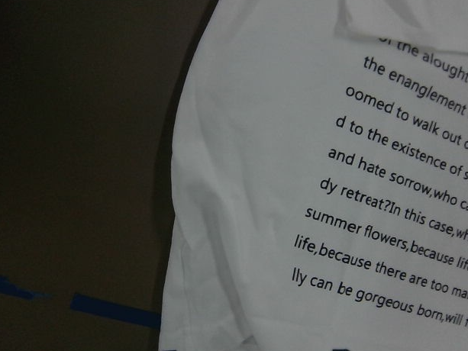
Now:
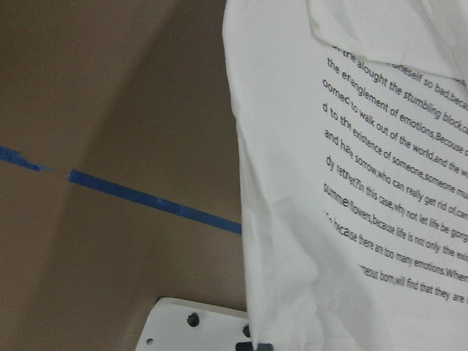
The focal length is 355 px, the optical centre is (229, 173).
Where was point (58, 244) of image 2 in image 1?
out of view
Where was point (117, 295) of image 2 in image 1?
out of view
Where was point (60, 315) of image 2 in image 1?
out of view
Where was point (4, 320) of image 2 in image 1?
out of view
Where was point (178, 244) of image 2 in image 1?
out of view
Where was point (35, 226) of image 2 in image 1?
out of view
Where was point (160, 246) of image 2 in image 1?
out of view
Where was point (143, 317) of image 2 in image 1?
out of view
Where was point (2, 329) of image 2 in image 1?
out of view
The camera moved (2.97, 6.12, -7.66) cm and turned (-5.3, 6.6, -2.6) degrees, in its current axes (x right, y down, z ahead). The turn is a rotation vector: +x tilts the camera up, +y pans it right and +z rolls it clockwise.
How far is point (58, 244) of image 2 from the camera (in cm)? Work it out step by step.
Same point in image 1: out of view, so can't triangulate
Estimated depth ≈ 30.2 cm
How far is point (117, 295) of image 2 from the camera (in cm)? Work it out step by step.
Same point in image 1: out of view, so can't triangulate
Estimated depth ≈ 32.4 cm
